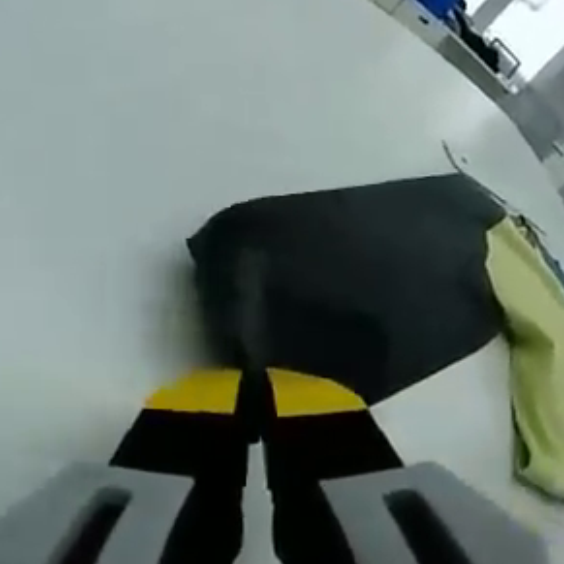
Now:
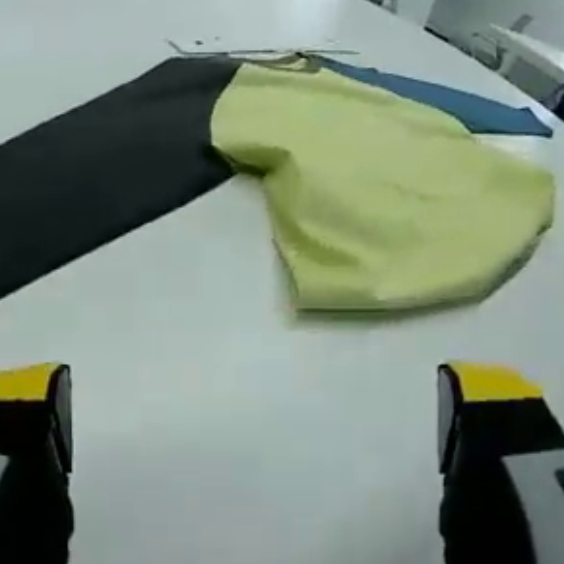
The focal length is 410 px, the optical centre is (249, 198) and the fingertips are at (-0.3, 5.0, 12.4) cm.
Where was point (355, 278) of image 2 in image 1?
[553, 468]
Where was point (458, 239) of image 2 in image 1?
out of view
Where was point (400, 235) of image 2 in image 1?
out of view
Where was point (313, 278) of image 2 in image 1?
[539, 459]
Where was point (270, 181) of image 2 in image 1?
[521, 354]
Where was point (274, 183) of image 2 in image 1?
[525, 359]
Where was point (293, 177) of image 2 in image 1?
[547, 368]
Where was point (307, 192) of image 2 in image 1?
[549, 385]
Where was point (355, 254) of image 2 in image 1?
[557, 450]
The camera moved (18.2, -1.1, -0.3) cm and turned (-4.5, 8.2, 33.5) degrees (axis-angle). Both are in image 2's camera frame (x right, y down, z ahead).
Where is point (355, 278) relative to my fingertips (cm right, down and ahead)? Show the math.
In image 1: (553, 468)
Lens distortion: too large to triangulate
Estimated depth ≈ 21.3 cm
Right of the camera ≈ 5.7 cm
Down from the camera ≈ 4.3 cm
Offset = (right, down, depth) - fingertips = (5.7, 4.3, 21.3) - (-0.3, 5.0, 12.4) = (6.0, -0.7, 8.9) cm
Between the fingers? no
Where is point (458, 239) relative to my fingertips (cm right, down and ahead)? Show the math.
In image 1: out of view, so can't triangulate
Estimated depth ≈ 26.5 cm
Right of the camera ≈ 14.9 cm
Down from the camera ≈ 2.9 cm
Offset = (right, down, depth) - fingertips = (14.9, 2.9, 26.5) - (-0.3, 5.0, 12.4) = (15.2, -2.1, 14.1) cm
Between the fingers? no
